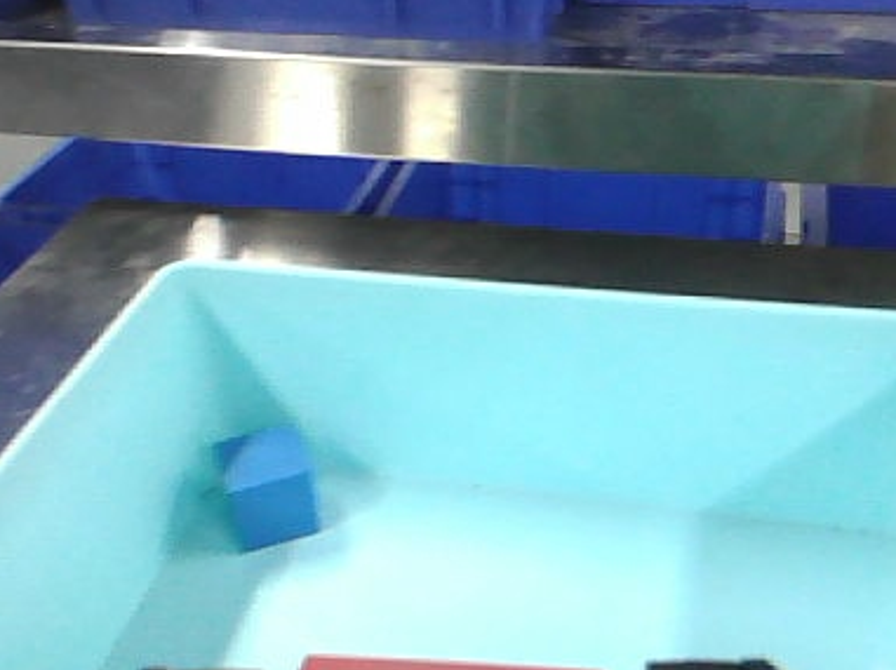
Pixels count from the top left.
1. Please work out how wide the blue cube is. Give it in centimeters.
about 3 cm
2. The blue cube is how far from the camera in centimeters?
about 47 cm
